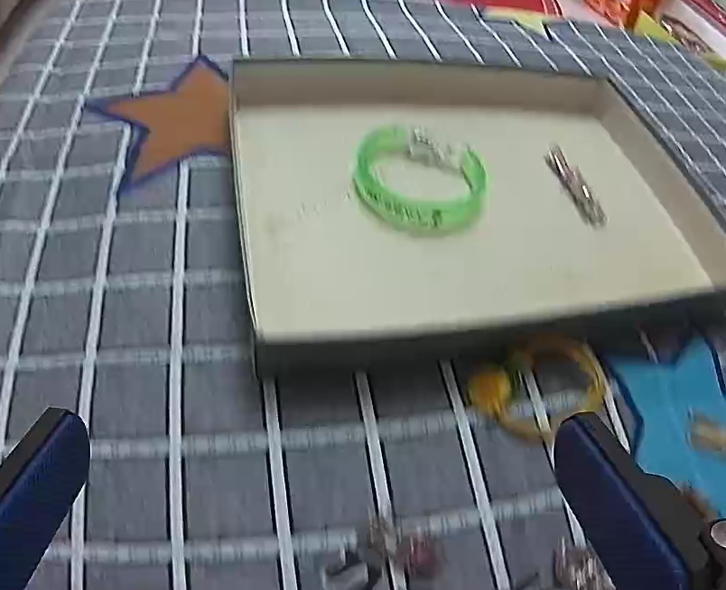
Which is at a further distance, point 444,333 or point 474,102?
point 474,102

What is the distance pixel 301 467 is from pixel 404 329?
0.220 ft

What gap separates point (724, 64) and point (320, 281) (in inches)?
84.36

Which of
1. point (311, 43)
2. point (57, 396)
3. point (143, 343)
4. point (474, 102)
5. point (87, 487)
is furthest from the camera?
point (311, 43)

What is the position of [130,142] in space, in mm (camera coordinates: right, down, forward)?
(-142, -93, 312)

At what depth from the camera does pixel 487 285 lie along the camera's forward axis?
0.278 metres

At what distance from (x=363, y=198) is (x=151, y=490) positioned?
7.37 inches

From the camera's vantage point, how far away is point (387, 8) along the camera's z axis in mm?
486

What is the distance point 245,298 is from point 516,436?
13.7 centimetres

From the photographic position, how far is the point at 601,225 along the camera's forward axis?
1.059 feet

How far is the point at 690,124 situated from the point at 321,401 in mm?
443

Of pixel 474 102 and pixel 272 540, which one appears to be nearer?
pixel 272 540

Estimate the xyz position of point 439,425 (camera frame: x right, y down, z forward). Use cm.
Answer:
(3.3, 5.5, 23.0)

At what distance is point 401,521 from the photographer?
0.202 metres

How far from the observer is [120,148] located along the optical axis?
0.308 meters

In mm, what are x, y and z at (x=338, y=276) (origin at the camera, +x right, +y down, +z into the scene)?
(-12, -9, 268)

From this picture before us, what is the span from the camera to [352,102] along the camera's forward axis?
36.1 cm

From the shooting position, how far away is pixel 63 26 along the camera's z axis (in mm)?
395

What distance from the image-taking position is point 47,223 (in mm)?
265

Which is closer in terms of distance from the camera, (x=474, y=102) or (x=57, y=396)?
(x=57, y=396)

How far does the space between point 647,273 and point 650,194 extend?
3.37 inches

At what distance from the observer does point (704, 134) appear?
0.439m

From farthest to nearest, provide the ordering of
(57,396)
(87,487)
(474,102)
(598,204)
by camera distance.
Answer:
(474,102)
(598,204)
(57,396)
(87,487)
